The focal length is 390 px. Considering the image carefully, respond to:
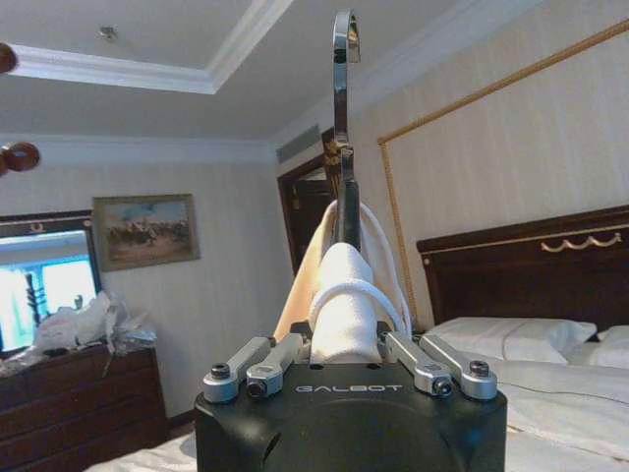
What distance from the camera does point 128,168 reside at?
333.2cm

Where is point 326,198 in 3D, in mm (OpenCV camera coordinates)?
(110, -436, 3865)

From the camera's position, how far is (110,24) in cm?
204.5

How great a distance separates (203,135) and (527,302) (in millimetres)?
2974

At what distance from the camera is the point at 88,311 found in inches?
107.91

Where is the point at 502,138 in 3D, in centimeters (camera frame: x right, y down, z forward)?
(106.2, -59.0, 218.7)

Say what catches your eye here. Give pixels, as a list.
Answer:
- silver hook (343, 59)

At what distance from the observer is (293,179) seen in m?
3.993

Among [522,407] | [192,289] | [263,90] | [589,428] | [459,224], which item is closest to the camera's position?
[589,428]

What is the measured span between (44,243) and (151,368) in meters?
1.245

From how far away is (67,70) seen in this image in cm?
225.3

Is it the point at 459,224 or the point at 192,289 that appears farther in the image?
the point at 192,289

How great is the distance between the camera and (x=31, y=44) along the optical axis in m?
2.095

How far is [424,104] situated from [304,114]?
1293 millimetres

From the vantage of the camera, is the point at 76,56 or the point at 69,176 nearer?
the point at 76,56

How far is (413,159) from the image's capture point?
270.6 cm

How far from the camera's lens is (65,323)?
8.825ft

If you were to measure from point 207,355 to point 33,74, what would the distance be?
8.122 ft
